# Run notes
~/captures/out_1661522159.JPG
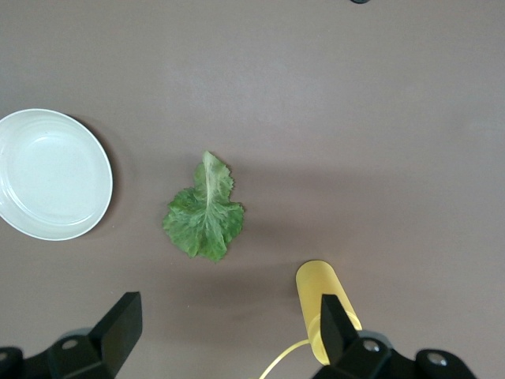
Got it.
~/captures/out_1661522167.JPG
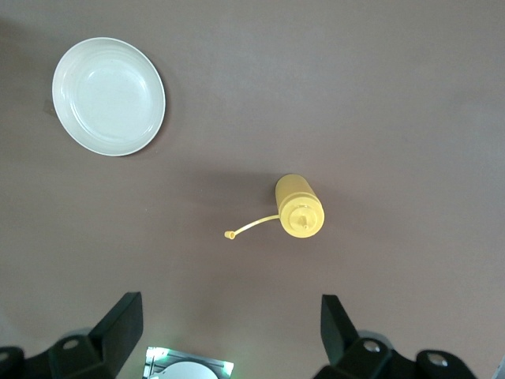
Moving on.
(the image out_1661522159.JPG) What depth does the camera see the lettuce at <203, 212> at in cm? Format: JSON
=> {"answer_cm": 46.6}
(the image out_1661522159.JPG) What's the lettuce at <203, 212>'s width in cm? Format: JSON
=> {"answer_cm": 11.4}
